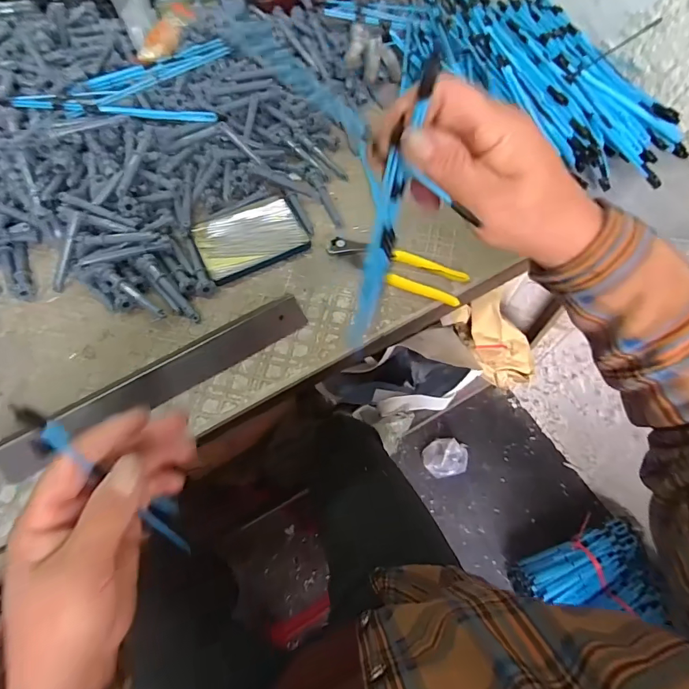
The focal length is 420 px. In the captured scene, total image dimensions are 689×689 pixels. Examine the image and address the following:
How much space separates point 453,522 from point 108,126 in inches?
42.30

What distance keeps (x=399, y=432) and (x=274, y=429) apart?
1.112 feet

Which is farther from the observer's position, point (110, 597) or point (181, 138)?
point (181, 138)

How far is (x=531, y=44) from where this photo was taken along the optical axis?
54.6 cm

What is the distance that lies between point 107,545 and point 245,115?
0.558m

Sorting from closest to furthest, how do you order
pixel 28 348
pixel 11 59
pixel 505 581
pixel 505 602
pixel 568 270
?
pixel 568 270, pixel 505 602, pixel 28 348, pixel 11 59, pixel 505 581

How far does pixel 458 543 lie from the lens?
3.445 feet

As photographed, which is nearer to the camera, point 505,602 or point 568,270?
point 568,270

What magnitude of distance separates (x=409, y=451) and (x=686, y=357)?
0.947m

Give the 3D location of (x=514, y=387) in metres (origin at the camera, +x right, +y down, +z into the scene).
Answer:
(0.485, 0.123, 1.208)

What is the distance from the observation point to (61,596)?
7.88 inches

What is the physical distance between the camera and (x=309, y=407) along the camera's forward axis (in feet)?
3.716

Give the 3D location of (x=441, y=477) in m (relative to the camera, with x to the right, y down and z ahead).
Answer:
(0.253, 0.347, 1.102)

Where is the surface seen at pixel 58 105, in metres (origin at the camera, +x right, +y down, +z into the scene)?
(-0.375, -0.312, 0.548)

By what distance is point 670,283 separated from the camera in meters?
0.232

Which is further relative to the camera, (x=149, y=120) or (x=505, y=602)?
(x=149, y=120)

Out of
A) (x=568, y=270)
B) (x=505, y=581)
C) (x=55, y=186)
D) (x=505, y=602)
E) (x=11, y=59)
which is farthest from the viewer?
(x=505, y=581)

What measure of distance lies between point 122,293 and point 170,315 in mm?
57

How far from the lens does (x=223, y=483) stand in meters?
1.214

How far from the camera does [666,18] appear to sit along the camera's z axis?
523 mm

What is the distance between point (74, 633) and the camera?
0.200 metres

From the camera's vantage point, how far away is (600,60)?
1.770 ft

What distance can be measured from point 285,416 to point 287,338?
699 mm
